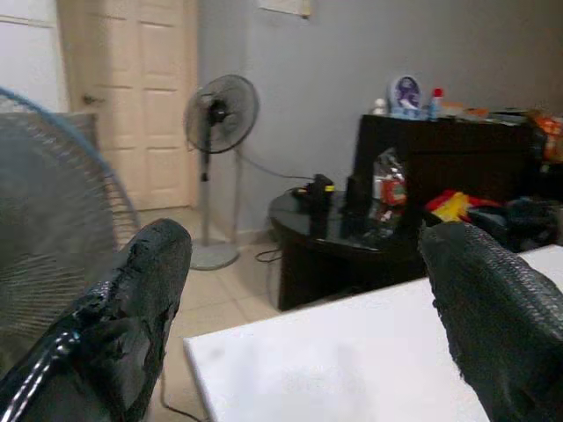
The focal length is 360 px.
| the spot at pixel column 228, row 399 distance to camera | 0.281m |
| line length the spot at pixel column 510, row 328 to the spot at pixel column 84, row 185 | 0.465m |
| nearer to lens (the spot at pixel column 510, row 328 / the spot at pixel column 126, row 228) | the spot at pixel column 510, row 328 |
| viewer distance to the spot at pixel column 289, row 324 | 0.383m |
